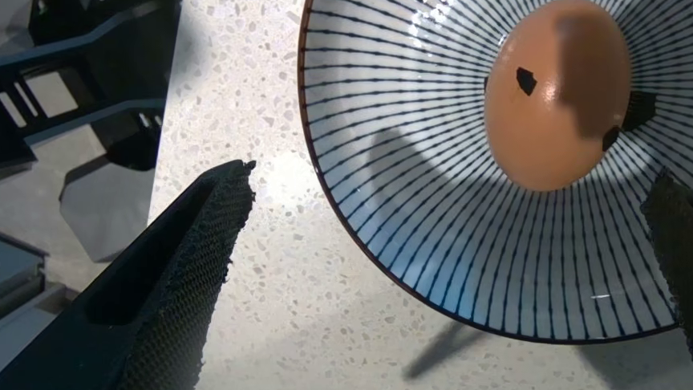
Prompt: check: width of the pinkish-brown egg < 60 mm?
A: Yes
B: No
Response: A: Yes

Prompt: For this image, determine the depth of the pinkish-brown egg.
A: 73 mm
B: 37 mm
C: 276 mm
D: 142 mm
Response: D: 142 mm

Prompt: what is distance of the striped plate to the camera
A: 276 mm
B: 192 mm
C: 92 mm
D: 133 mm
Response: B: 192 mm

